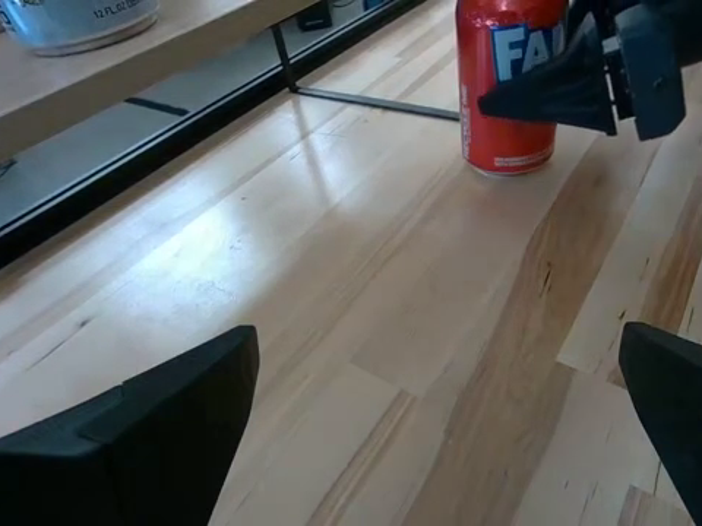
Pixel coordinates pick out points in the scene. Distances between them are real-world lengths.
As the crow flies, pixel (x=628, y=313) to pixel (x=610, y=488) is 0.091 meters.
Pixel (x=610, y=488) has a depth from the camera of 0.170 meters.
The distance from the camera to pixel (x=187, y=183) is 0.404 meters.
